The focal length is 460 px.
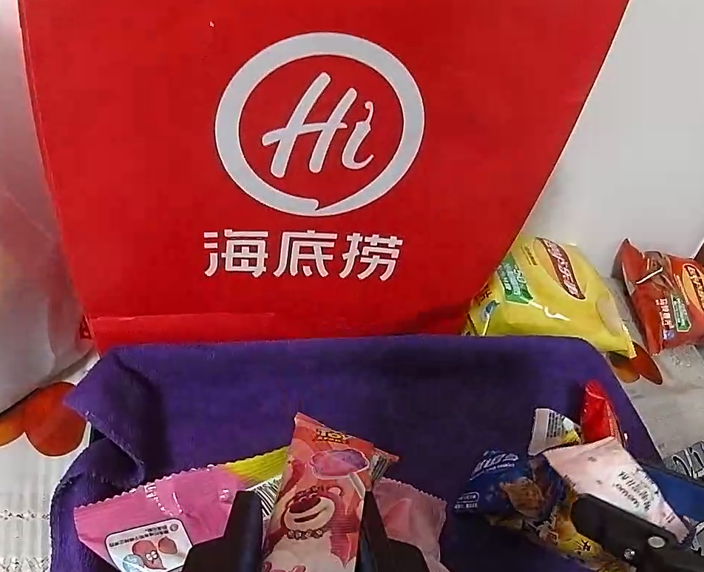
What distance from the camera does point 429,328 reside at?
0.27 m

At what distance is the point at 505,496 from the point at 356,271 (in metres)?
0.14

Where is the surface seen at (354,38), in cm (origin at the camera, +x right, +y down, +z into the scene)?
(0.3, -9.2, 15.0)

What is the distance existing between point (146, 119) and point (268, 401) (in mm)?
161

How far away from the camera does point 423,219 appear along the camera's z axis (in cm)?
21.5

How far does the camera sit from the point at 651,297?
404mm

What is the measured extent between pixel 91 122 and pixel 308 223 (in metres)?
0.10

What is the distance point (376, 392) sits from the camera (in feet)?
0.86

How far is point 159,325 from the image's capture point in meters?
0.22

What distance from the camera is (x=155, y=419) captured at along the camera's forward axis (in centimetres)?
21.6

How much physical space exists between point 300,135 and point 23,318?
167mm

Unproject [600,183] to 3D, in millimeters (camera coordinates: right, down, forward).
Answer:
(234, -109, 380)

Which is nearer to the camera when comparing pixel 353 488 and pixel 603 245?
pixel 353 488

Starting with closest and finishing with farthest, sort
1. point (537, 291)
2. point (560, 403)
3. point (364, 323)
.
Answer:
point (364, 323) < point (560, 403) < point (537, 291)

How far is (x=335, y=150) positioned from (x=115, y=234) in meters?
0.10

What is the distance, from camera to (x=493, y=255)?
0.24 meters

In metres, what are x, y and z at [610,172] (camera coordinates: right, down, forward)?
(0.243, -0.120, 0.374)

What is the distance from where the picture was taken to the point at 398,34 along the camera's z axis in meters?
0.15

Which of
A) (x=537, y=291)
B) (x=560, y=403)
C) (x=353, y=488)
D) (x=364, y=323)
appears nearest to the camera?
(x=353, y=488)

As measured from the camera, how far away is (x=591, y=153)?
354 millimetres

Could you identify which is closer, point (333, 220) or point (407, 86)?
point (407, 86)

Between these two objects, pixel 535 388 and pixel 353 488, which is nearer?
pixel 353 488

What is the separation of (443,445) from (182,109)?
0.717 ft
